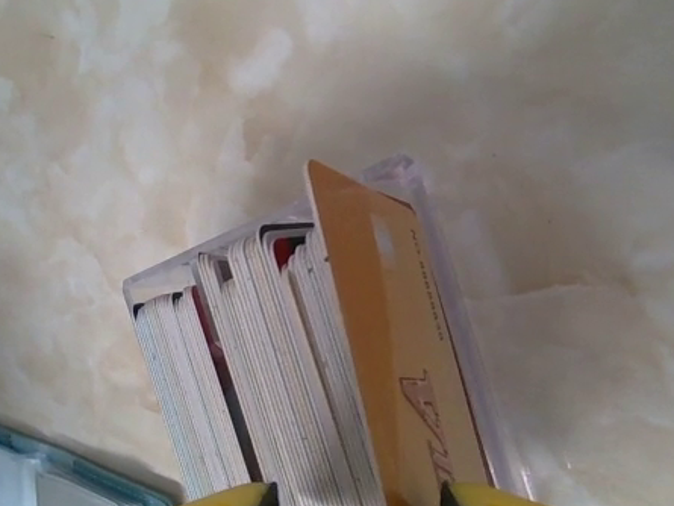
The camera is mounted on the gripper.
What's the depth of the tan-orange card at 394,356 in this frame? Reply in plain English. -> The tan-orange card at 394,356 lies at roughly 3.9 inches from the camera.
Find the distance between pixel 124,146 and the camera. Reply in plain English. -> From where the picture was taken, pixel 124,146 is about 8.8 inches away.
From where this photo was taken, how far away is pixel 382,467? Reply in plain English. -> The depth at pixel 382,467 is 3.3 inches.
How far is it from pixel 314,318 over to the tan-orange card at 394,356? Reply in plain English. -> The actual distance between pixel 314,318 and the tan-orange card at 394,356 is close to 0.6 inches.
the depth at pixel 314,318? Reply in plain English. -> Looking through the camera, pixel 314,318 is about 4.1 inches away.
Who's closer to the camera, pixel 420,149 or pixel 350,208? Reply in plain English. -> Of pixel 420,149 and pixel 350,208, the one in front from the camera's view is pixel 350,208.
